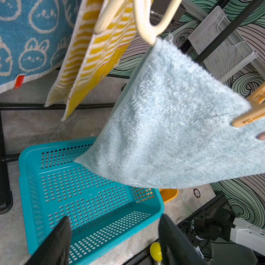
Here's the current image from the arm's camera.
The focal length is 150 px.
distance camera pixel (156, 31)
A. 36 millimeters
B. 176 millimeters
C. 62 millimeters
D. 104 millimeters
D.
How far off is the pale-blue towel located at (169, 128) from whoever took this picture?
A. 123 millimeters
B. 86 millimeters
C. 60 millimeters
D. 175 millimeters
D.
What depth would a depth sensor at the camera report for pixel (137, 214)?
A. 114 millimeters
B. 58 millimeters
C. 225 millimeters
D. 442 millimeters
D.
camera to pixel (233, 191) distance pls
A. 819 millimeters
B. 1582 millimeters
A.
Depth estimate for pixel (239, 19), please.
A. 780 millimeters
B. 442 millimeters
B.
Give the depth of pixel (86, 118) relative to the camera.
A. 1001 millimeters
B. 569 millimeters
B.
